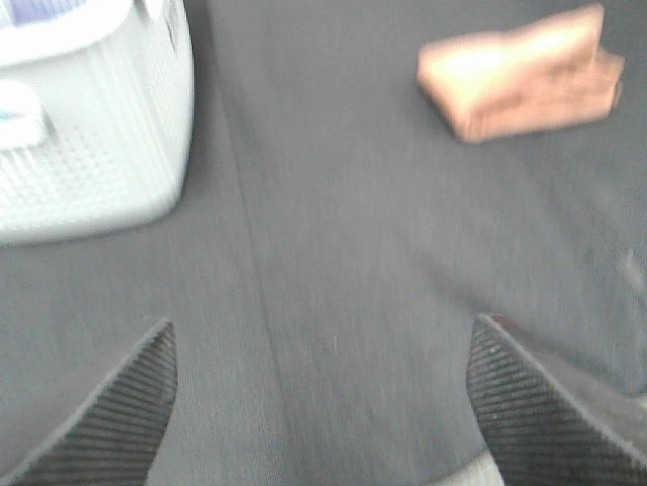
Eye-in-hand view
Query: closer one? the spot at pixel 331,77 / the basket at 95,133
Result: The basket at 95,133.
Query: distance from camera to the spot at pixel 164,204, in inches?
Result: 17.7 inches.
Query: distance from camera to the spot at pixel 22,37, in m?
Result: 0.276 meters.
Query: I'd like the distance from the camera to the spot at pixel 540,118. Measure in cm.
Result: 51.7 centimeters.
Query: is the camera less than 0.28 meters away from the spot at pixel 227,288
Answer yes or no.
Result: No.
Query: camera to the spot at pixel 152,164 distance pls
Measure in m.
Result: 0.408 meters.
